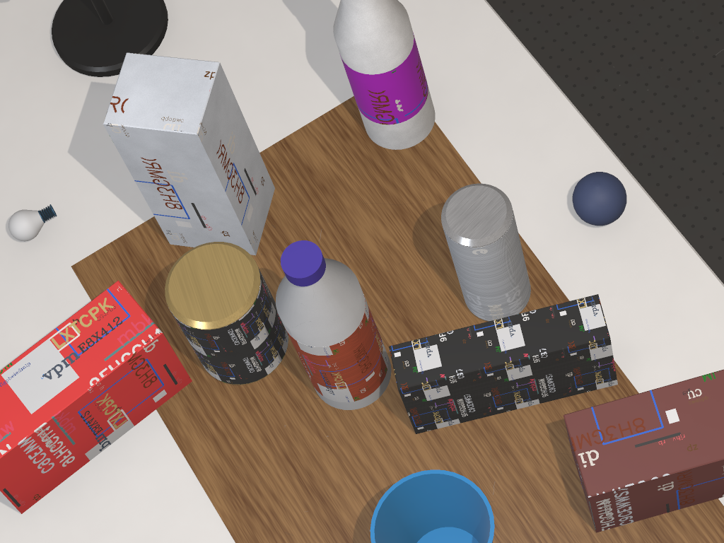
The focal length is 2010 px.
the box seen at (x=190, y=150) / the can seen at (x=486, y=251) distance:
0.8 ft
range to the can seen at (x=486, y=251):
4.8 ft
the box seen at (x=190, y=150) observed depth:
4.9 ft
